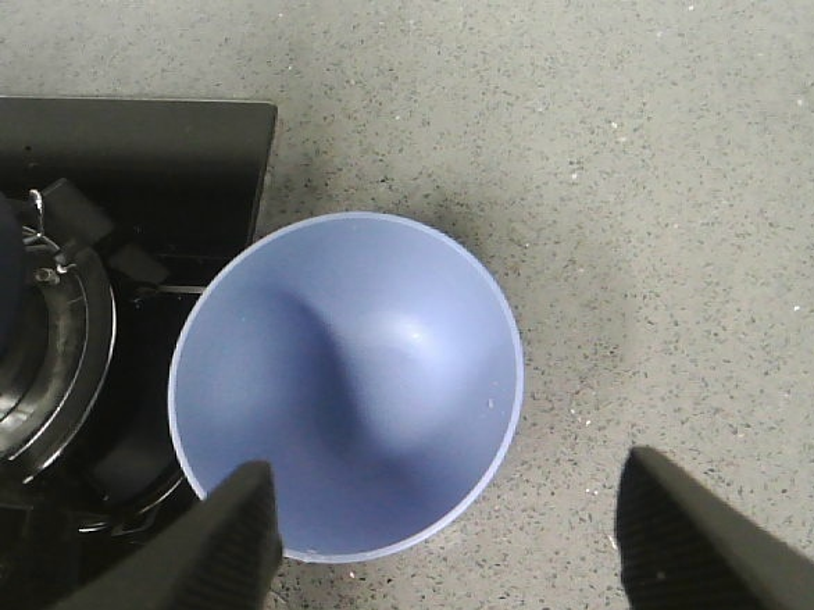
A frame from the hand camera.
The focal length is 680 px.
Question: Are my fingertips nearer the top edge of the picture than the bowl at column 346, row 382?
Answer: no

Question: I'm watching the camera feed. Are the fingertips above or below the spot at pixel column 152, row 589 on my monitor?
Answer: above

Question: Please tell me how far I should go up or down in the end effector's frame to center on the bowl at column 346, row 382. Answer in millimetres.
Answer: down: 81 mm

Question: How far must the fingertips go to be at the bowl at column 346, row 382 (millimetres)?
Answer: 234 mm

